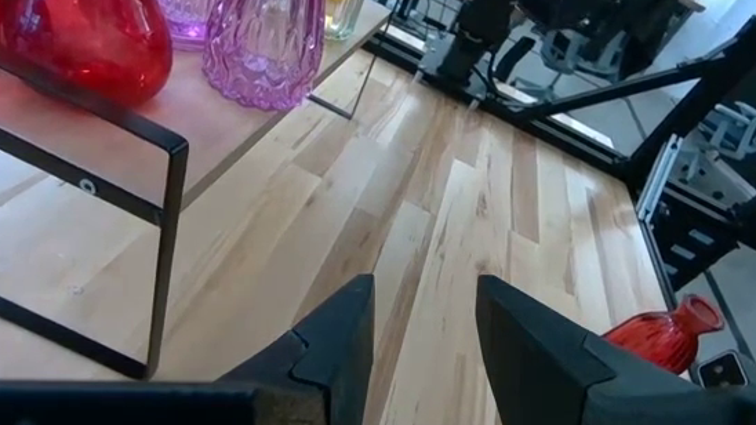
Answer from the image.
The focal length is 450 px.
After the wrist spins the camera half a turn around its viewing axis, where would the pink ribbed vase @ <264, 50> be relative to the red vase @ <658, 335>: right or left? Right.
If a radar at the camera scanned the scene, which of the red vase @ <658, 335> or the pink ribbed vase @ <264, 50> would give the longer echo delay? The red vase.
Trimming one side off the image so that the pink ribbed vase @ <264, 50> is cut out, which side goes, the right or left? Left.
Which word, left or right, makes 'the red vase @ <658, 335> is not to the ___ of the gripper' true from the camera's view? Left.
